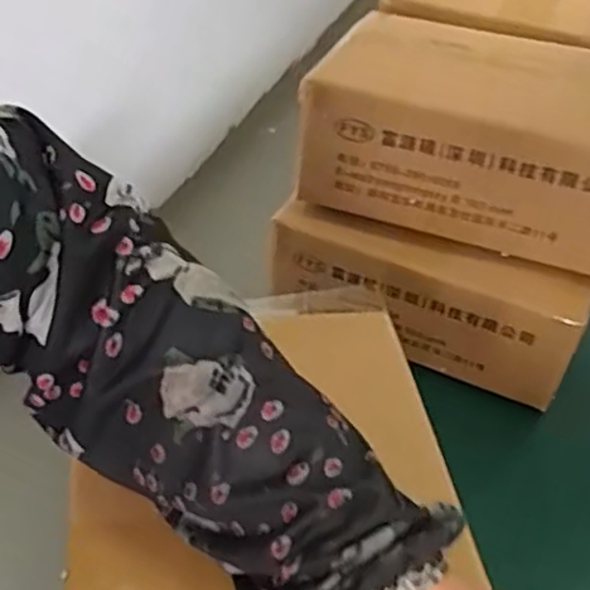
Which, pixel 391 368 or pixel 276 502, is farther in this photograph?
pixel 391 368

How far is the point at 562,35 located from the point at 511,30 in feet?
0.14

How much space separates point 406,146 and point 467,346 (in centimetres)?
17.1

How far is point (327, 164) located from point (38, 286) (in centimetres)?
36.7

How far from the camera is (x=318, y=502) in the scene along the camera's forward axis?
248mm

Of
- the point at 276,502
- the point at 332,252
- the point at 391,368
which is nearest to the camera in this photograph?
the point at 276,502

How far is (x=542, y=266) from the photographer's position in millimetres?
587

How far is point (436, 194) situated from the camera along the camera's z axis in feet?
1.91

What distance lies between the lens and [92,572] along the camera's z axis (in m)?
0.30

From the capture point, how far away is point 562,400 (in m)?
0.72

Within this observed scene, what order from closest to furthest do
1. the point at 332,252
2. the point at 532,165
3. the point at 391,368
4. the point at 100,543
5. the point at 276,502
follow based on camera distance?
the point at 276,502 → the point at 100,543 → the point at 391,368 → the point at 532,165 → the point at 332,252

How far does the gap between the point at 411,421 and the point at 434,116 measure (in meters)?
0.27

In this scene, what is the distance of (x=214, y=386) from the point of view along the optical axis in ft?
0.87

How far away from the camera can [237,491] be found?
261mm

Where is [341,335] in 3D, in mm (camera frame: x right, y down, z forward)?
(25, 23, 412)

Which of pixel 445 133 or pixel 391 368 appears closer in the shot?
pixel 391 368

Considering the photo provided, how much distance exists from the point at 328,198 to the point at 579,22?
0.28 m

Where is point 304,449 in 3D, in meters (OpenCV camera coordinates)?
(0.003, 0.055, 0.261)

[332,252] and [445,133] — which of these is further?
[332,252]

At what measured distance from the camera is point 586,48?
65.2 centimetres

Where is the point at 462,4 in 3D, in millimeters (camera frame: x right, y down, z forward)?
(150, -261, 695)

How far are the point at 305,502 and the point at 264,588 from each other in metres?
0.05

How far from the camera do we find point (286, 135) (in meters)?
2.47
